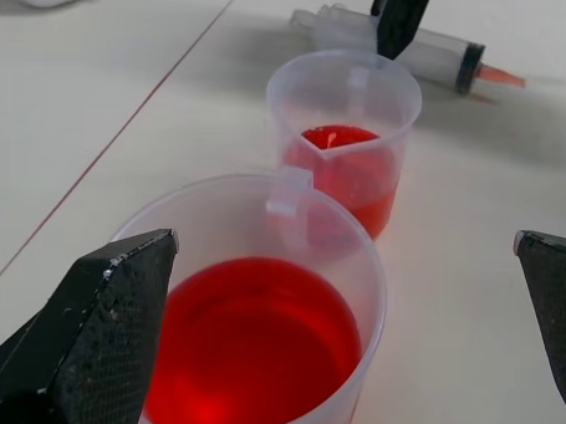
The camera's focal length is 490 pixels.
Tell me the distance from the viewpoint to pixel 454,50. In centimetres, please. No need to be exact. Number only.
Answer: 35
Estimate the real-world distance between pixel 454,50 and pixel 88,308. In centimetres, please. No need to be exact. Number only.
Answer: 35
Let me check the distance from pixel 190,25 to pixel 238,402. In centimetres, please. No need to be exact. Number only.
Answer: 35
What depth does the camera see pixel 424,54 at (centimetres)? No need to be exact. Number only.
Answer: 36
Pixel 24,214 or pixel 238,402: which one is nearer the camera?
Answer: pixel 238,402
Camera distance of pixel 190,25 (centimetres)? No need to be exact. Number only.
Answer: 44
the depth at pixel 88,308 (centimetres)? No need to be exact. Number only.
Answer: 7
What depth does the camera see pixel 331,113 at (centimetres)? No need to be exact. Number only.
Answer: 35
